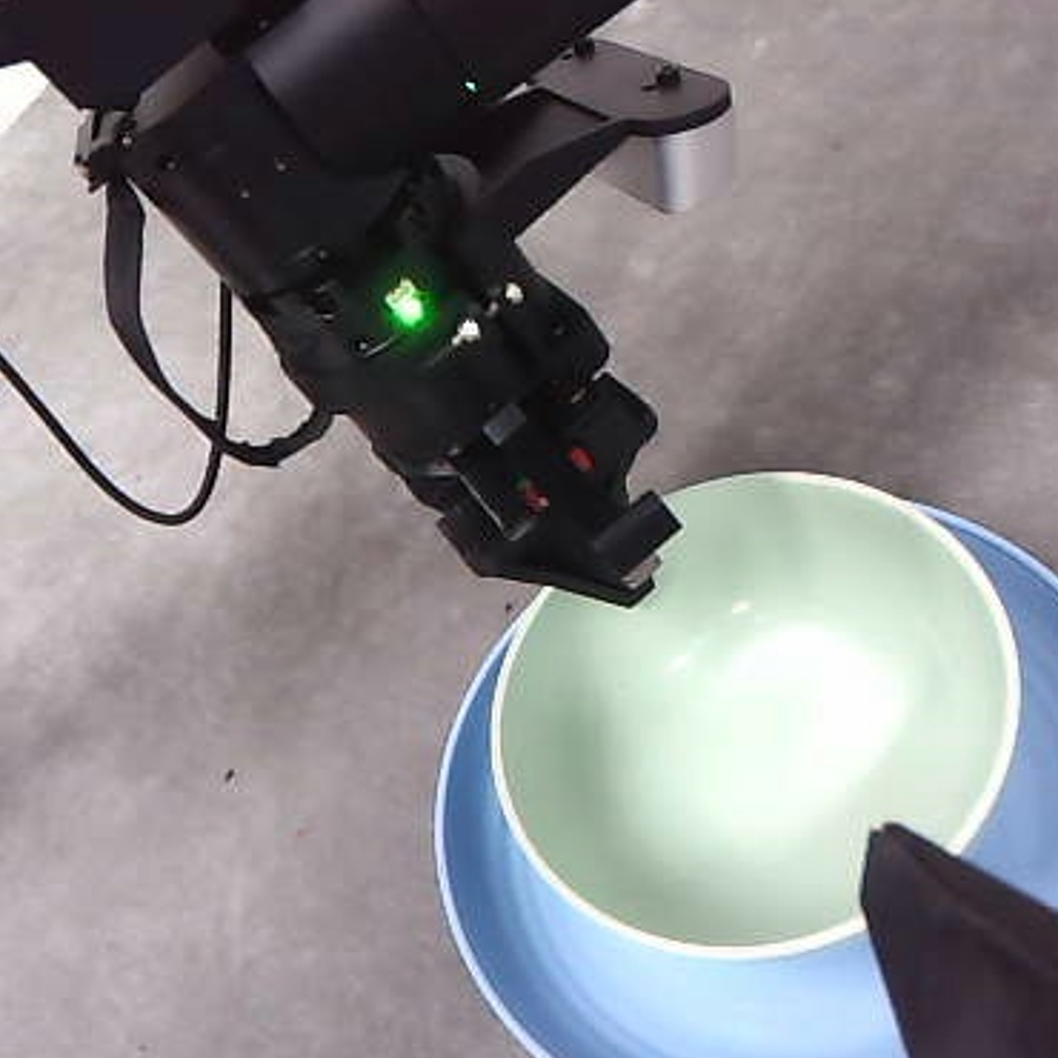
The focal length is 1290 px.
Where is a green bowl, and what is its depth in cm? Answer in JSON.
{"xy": [704, 747], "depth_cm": 39.4}
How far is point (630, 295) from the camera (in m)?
0.528
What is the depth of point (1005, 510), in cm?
40.5
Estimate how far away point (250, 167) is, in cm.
26.3
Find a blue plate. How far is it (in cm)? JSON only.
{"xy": [750, 1056], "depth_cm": 34.5}
